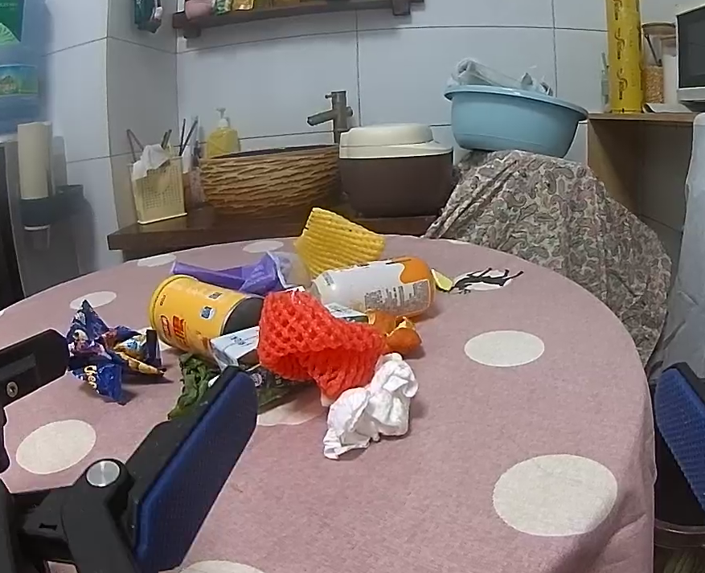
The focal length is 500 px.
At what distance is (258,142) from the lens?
1454 mm

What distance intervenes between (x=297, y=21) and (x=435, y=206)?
0.784 metres

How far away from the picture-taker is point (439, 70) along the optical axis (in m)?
1.326

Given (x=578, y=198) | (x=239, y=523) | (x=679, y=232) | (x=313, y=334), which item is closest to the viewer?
(x=239, y=523)

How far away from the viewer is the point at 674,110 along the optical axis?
917mm

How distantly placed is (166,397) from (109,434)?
6.3 centimetres

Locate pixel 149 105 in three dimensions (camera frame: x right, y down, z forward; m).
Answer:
(-0.606, -0.490, 1.278)

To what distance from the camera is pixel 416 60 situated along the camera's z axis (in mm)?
1326

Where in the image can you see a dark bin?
[679,492]

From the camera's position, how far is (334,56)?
1349mm

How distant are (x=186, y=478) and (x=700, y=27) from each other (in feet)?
3.860

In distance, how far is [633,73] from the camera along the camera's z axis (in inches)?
41.71

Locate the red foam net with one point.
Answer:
[314, 344]

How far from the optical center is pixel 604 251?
38.02 inches

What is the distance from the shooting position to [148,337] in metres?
0.407

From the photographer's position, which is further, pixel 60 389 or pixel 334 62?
pixel 334 62

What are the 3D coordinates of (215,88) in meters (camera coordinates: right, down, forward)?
(-0.451, -0.593, 1.418)

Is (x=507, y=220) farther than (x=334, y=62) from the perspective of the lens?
No

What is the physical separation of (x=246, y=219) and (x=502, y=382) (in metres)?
0.861
